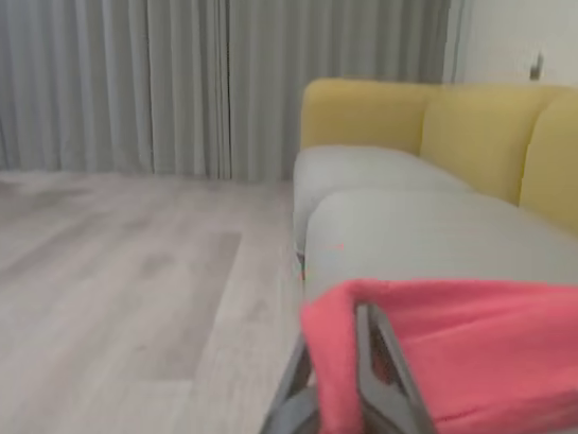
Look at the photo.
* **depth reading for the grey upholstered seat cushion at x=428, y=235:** 0.93 m
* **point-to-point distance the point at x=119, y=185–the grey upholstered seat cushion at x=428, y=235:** 2.55 m
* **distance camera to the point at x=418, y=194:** 1.31 m
